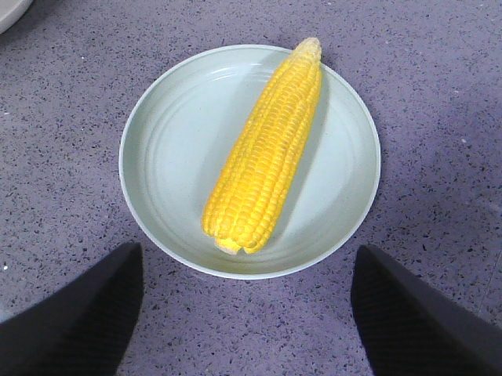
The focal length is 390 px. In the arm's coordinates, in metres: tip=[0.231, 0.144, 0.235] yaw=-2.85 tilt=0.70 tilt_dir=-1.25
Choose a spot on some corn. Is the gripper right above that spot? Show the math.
Corn: at (243, 209)
Where the gripper would land: (250, 293)
Error right in the image ≈ -0.006 m
Error up in the image ≈ 0.050 m
Image right, in the arm's axes = (cos(yaw), sin(yaw)) = (cos(-2.85), sin(-2.85)) = (-0.958, -0.287)
Image up, in the arm's axes = (-sin(yaw), cos(yaw)) = (0.287, -0.958)
Move = error right × image right + error up × image up = -0.006 × (-0.958, -0.287) + 0.050 × (0.287, -0.958) = (0.020, -0.046) m
Goal = tip + move = (0.231, 0.144) + (0.020, -0.046) = (0.251, 0.098) m
Length of the move = √(0.020² + (-0.046)²) = 0.050 m
Lined up (within 0.02 m)? 0.050 ≥ 0.02, so no
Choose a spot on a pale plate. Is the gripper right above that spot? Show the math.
Pale plate: at (183, 127)
Where the gripper would land: (250, 293)
Error right in the image ≈ -0.058 m
Error up in the image ≈ 0.131 m
Image right, in the arm's axes = (cos(yaw), sin(yaw)) = (cos(-2.85), sin(-2.85)) = (-0.958, -0.287)
Image up, in the arm's axes = (-sin(yaw), cos(yaw)) = (0.287, -0.958)
Move = error right × image right + error up × image up = -0.058 × (-0.958, -0.287) + 0.131 × (0.287, -0.958) = (0.093, -0.109) m
Goal = tip + move = (0.231, 0.144) + (0.093, -0.109) = (0.324, 0.035) m
Length of the move = √(0.093² + (-0.109)²) = 0.143 m
Lined up (within 0.02 m)? 0.143 ≥ 0.02, so no
